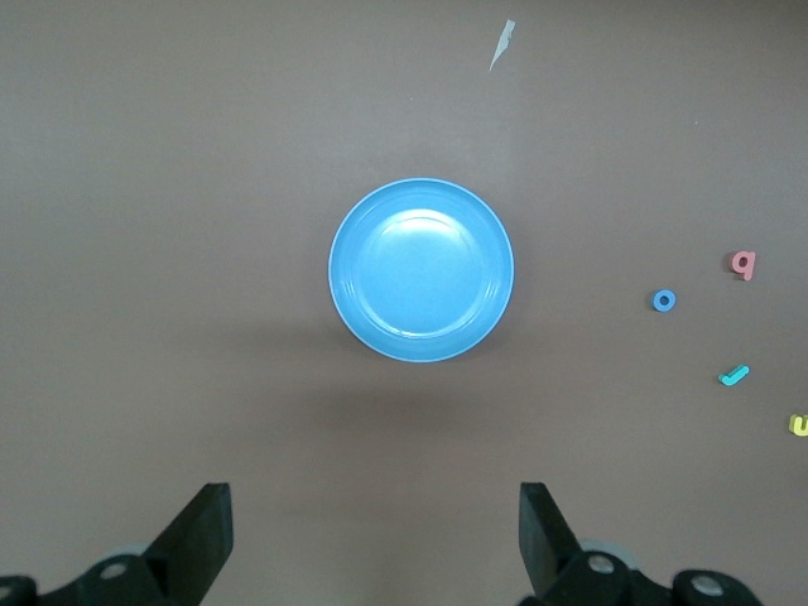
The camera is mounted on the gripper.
**Question:** How far do the fingertips need to slide left or right to match up with the blue plate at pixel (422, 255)?
**Answer:** Right by 0.025m.

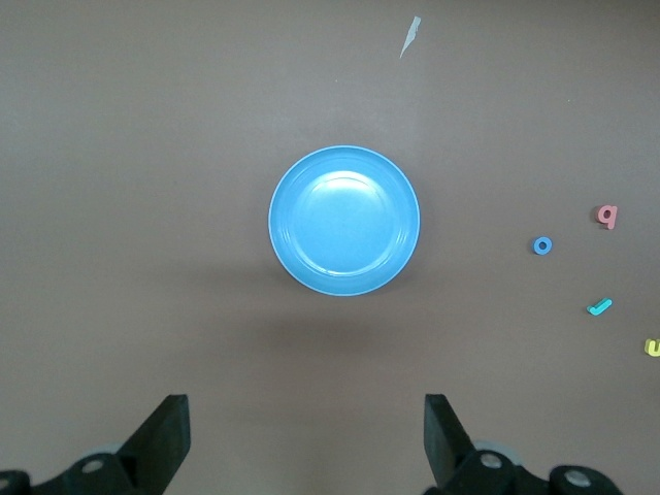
**Question:** How far do the fingertips need to slide left or right to match up with the blue plate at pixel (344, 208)?
**Answer:** Right by 0.025m.

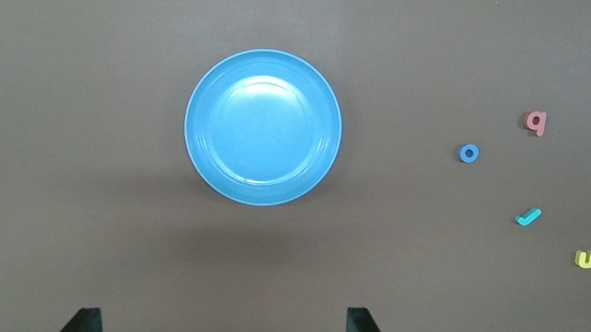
**Question:** How far do the fingertips need to slide left or right to match up with the blue plate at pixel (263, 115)?
**Answer:** Right by 0.025m.

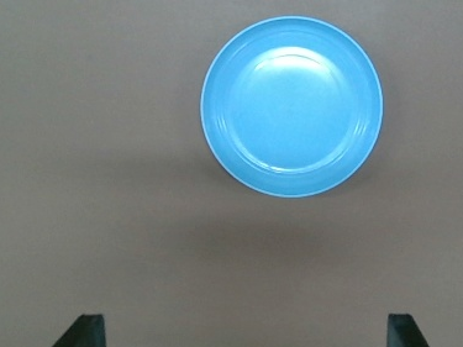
**Question:** How far do the fingertips need to slide left or right to match up with the blue plate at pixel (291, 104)?
**Answer:** Right by 0.025m.

